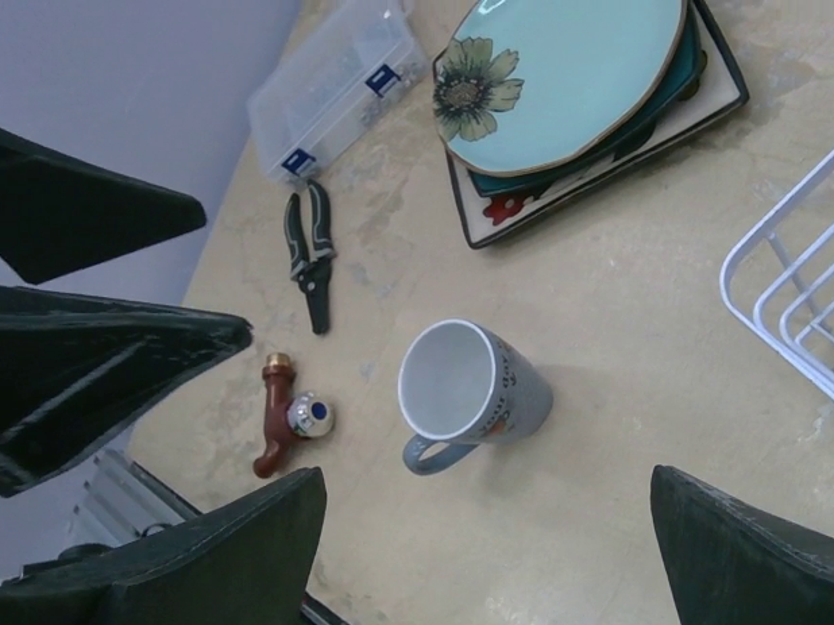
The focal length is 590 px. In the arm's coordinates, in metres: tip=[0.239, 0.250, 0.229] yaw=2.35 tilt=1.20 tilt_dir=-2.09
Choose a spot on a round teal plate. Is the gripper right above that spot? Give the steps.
Round teal plate: at (551, 66)
Where the gripper would land: (712, 522)
Gap right in the image ≈ -0.057 m
Gap up in the image ≈ 0.318 m
Image right, in the arm's axes = (cos(yaw), sin(yaw)) = (cos(2.35), sin(2.35)) = (-0.703, 0.711)
Image up, in the arm's axes = (-sin(yaw), cos(yaw)) = (-0.711, -0.703)
Move = gap right · image right + gap up · image up = -0.057 · (-0.703, 0.711) + 0.318 · (-0.711, -0.703) = (-0.186, -0.264) m
Target = tip + move = (0.239, 0.250) + (-0.186, -0.264) = (0.053, -0.014) m
Length of the move = √((-0.186)² + (-0.264)²) = 0.323 m
Lined up (within 0.02 m)? 0.323 ≥ 0.02, so no
